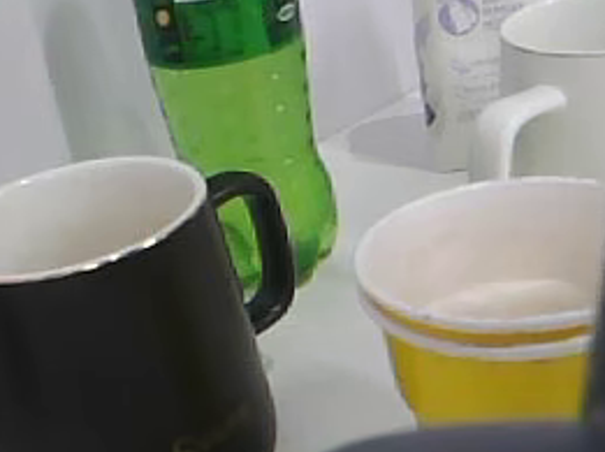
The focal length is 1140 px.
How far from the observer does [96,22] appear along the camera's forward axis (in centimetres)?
48.8

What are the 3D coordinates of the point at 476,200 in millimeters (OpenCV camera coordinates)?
(44, -7, 298)

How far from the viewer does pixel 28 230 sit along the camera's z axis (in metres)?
0.346

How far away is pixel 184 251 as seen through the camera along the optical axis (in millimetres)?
298

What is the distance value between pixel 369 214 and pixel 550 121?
133 mm

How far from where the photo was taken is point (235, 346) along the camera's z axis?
31.7cm

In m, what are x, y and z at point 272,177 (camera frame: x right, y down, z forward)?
(-0.012, -0.019, 0.435)

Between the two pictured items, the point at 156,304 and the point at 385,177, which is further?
the point at 385,177

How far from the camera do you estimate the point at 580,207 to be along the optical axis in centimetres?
28.9

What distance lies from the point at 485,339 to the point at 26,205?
0.165 meters

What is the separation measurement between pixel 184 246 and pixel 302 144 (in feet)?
0.495

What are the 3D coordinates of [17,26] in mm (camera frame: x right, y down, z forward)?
(-117, -82, 462)

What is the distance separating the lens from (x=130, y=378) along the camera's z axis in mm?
292

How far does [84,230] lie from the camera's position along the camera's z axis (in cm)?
35.0

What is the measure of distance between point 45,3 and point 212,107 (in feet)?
0.335

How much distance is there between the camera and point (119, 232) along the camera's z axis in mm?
346

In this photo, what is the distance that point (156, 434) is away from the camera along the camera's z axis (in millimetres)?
298

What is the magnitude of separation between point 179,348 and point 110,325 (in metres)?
0.021

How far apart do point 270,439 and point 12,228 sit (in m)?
0.101
